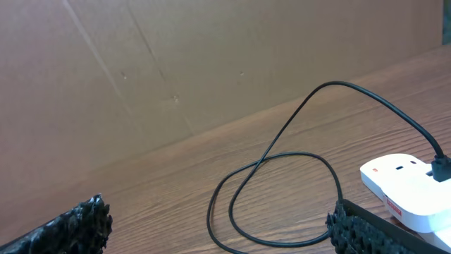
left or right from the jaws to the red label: right
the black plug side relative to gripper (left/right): right
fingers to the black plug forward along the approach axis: 96 millimetres
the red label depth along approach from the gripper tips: 106 millimetres
